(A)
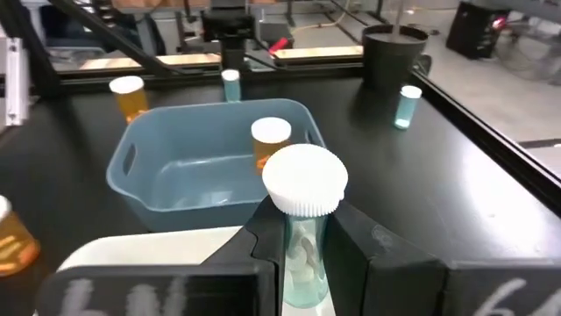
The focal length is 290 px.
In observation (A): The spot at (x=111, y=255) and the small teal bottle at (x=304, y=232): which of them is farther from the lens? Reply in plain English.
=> That's the spot at (x=111, y=255).
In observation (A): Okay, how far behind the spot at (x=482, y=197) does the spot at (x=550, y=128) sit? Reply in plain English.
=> 1577mm.
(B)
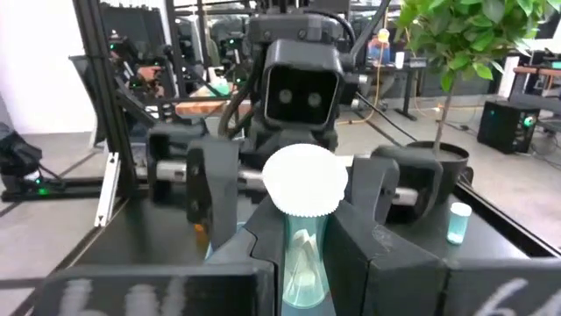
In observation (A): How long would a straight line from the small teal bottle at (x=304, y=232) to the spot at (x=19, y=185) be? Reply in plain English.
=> I'd say 427mm.
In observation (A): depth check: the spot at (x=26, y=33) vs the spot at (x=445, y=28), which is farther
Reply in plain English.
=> The spot at (x=445, y=28), by depth.
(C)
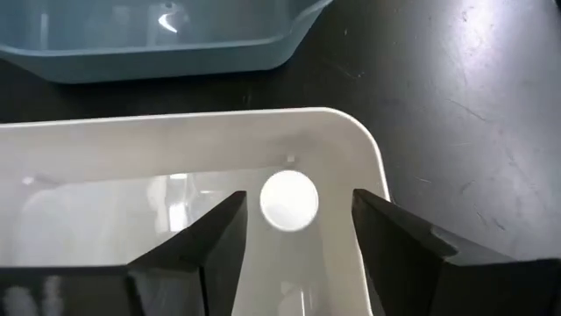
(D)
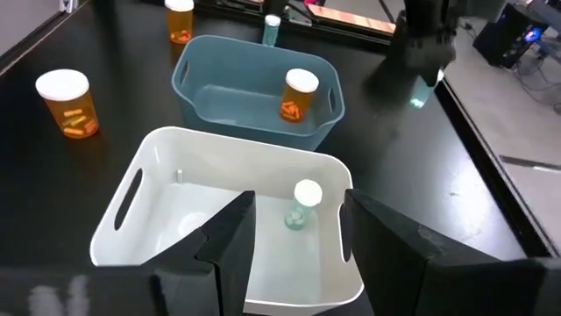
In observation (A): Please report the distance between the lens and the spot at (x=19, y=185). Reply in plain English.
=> Roughly 352mm from the viewpoint.
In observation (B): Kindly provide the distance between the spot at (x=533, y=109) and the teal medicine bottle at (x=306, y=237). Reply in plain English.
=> It's about 3584mm.
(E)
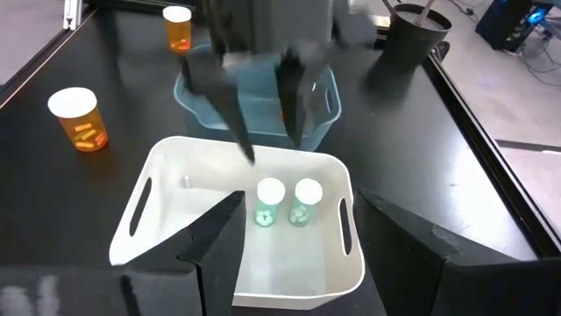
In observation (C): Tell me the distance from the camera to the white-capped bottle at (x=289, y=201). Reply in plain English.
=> Depth: 126mm.
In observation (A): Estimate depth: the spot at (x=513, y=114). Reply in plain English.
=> Roughly 2055mm.
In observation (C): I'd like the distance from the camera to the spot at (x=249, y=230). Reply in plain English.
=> Its depth is about 180mm.
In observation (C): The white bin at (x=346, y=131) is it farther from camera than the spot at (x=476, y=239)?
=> Nope.
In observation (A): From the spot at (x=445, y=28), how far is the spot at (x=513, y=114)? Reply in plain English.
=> That's roughly 2002mm.
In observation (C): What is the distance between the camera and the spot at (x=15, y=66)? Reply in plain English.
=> 188mm, roughly.
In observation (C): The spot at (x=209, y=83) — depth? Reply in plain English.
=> About 203mm.
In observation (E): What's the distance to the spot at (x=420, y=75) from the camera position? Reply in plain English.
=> I'd say 595mm.
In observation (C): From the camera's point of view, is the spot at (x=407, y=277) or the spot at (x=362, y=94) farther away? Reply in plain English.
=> The spot at (x=362, y=94).
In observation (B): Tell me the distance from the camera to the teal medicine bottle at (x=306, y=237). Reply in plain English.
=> Looks like 87mm.
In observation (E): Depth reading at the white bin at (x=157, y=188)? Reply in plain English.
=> 284mm or so.
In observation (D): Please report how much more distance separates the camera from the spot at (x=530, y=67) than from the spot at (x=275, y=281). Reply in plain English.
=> The spot at (x=530, y=67) is 2715mm farther back.
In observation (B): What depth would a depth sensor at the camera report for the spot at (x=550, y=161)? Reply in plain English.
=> I'd say 2632mm.
